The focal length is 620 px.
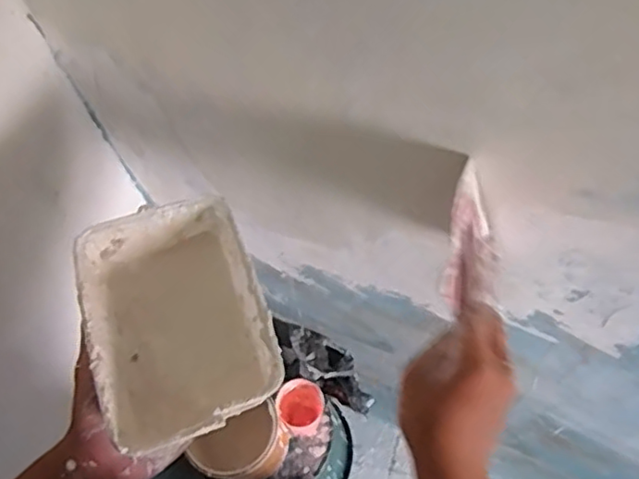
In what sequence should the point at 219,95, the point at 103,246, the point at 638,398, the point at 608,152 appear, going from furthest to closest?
the point at 638,398, the point at 219,95, the point at 103,246, the point at 608,152

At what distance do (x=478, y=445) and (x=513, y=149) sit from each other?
0.20 metres

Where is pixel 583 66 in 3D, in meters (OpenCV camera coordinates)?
(0.142, -0.094, 0.336)

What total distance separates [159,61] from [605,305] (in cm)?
44.3

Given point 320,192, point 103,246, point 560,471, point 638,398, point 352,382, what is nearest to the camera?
point 103,246

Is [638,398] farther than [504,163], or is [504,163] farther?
[638,398]

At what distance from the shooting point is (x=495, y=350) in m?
0.41

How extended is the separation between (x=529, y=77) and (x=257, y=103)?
0.802 feet

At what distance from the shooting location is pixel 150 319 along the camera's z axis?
0.49m

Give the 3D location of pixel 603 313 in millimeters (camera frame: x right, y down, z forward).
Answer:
(256, 66, 558)

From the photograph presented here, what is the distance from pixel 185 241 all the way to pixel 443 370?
0.768ft

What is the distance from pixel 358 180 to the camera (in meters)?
0.57

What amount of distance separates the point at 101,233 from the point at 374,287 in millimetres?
380

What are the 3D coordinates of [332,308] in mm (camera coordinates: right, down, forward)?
(19, 101, 914)

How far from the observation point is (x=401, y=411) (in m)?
0.43

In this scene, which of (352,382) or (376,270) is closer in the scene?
(376,270)

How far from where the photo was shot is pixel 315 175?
0.60m

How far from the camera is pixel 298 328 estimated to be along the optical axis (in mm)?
1090

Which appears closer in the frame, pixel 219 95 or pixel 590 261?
pixel 590 261

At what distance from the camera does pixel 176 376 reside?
1.509 ft

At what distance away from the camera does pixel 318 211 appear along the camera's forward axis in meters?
0.65

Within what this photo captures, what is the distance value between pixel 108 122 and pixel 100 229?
0.27 metres

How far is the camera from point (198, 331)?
0.48m
